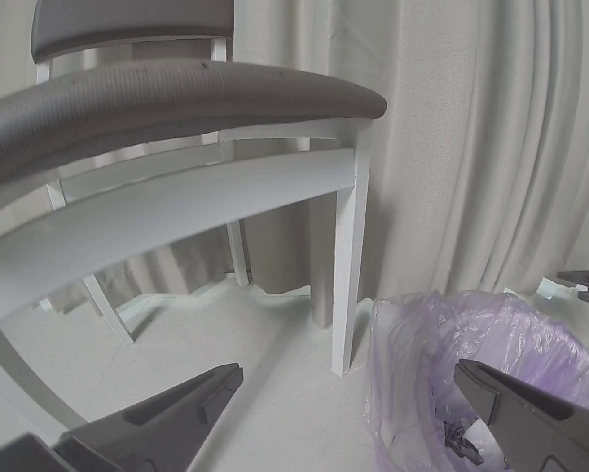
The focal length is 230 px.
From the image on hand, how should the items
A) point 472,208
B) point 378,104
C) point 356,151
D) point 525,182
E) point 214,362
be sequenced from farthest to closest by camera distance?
1. point 214,362
2. point 472,208
3. point 525,182
4. point 356,151
5. point 378,104

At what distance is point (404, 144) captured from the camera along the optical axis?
1.219 feet

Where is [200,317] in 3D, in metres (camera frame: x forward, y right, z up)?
(0.560, -0.241, -0.199)

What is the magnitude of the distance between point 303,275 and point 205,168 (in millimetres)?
471

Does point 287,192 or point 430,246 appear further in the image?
point 430,246

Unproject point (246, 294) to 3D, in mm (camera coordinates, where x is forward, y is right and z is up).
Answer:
(634, -136, -157)

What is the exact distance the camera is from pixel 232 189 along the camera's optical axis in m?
0.15

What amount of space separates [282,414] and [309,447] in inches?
2.90

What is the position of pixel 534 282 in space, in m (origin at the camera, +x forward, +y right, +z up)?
(0.440, 0.686, -0.129)

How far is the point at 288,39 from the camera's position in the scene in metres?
0.35

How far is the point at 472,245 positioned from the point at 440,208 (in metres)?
0.14

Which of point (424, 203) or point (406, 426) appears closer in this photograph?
point (406, 426)

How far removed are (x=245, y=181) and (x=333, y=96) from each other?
0.273 ft

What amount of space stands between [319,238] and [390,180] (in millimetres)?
175

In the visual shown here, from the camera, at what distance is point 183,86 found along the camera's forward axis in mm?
94

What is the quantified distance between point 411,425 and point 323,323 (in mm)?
351

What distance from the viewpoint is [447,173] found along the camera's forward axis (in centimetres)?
33.3

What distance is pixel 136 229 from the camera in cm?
12.0

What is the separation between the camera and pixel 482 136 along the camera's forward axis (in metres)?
0.34

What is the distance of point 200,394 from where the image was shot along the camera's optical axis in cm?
6.8

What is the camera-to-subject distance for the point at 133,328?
525 millimetres

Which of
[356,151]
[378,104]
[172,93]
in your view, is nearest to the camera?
[172,93]
